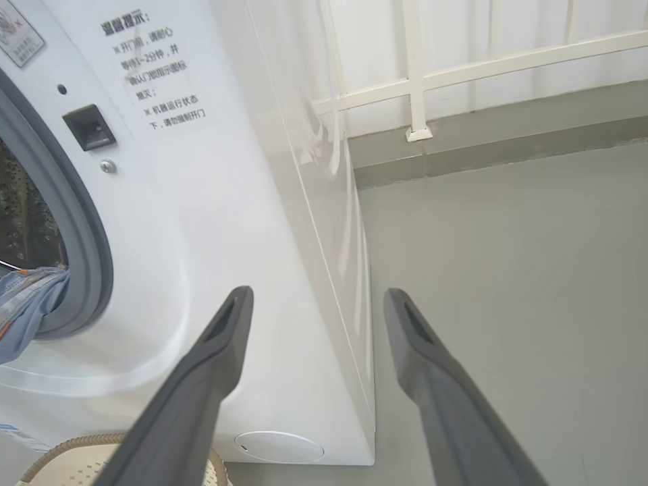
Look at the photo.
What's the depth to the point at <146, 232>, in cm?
~21.3 cm

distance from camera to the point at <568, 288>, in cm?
~54.7 cm

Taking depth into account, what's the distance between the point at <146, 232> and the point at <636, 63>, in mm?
~1282 mm

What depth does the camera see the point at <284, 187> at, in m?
~0.183 m

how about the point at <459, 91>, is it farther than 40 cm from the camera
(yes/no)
yes

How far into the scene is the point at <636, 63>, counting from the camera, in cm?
~88.7 cm

